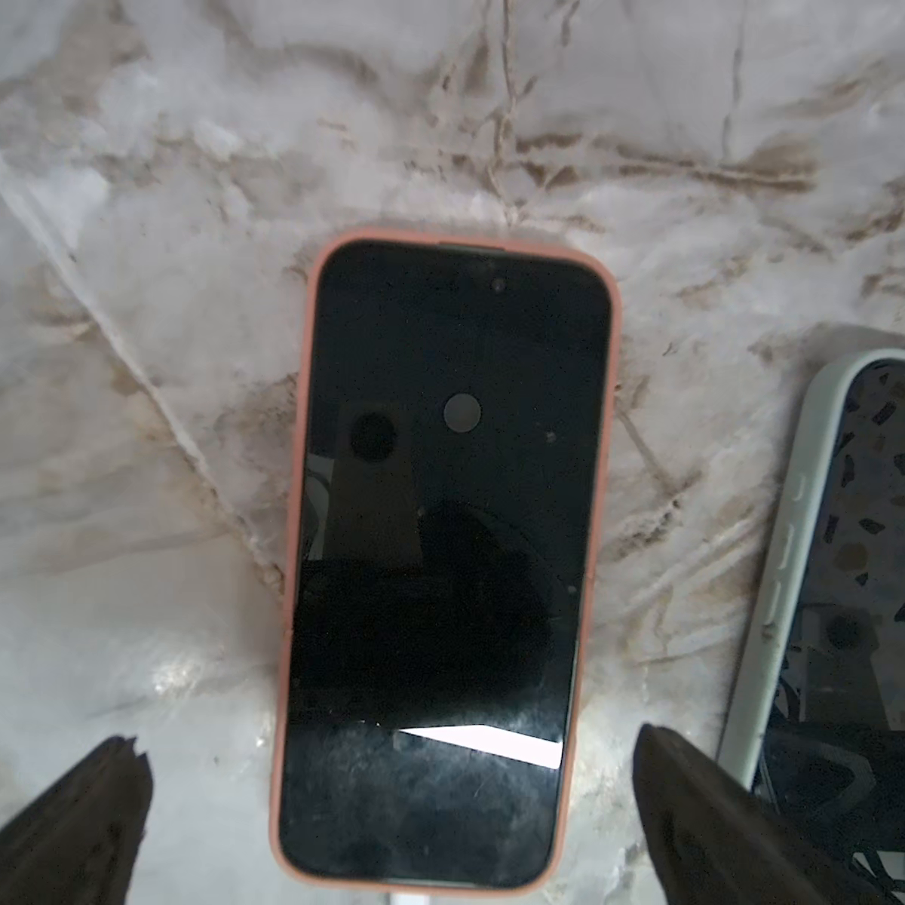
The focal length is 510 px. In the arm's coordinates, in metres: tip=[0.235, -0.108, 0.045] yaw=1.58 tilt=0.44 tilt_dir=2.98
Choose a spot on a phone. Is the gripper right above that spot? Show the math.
Phone: at (456, 378)
Going straight down, the gripper lands at: (382, 693)
Offset right in the picture ~ 0.018 m
Offset up in the picture ~ 0.069 m
Picture right, in the arm's axes = (cos(yaw), sin(yaw)) = (cos(1.58), sin(1.58)) = (-0.009, 1.000)
Picture up, in the arm's axes = (-sin(yaw), cos(yaw)) = (-1.000, -0.009)
Move = offset right * picture right + offset up * picture up = 0.018 * (-0.009, 1.000) + 0.069 * (-1.000, -0.009) = (-0.069, 0.017) m
New position = tip + move = (0.235, -0.108) + (-0.069, 0.017) = (0.166, -0.091) m
Distance to move = sqrt((-0.069)**2 + 0.017**2) = 0.071 m
Lined up (within 0.02 m)? 0.071 >= 0.02, so no
